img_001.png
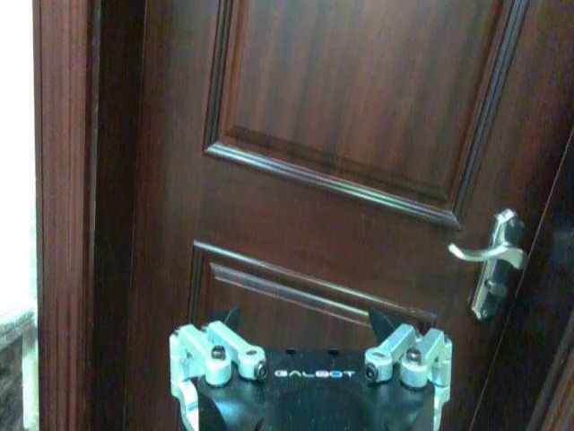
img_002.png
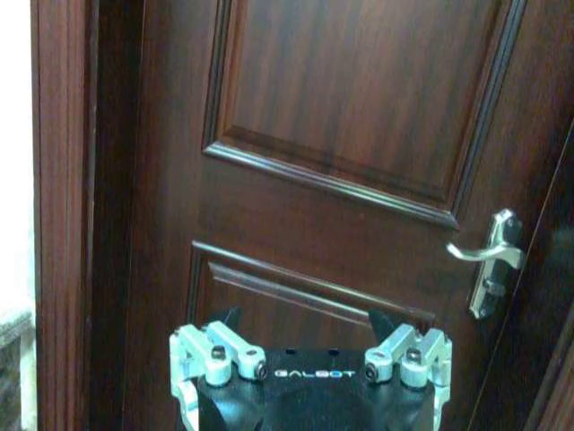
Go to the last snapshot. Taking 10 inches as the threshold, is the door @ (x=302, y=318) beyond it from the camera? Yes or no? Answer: Yes
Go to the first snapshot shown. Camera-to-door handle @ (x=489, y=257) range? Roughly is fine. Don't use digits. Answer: Seventeen inches
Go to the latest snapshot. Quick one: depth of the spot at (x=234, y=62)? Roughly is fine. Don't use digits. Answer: Eighteen inches
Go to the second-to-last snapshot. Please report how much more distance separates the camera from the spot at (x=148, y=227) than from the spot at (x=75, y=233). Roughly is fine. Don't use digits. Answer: Four inches
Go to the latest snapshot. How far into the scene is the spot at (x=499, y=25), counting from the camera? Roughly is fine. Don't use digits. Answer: Seventeen inches
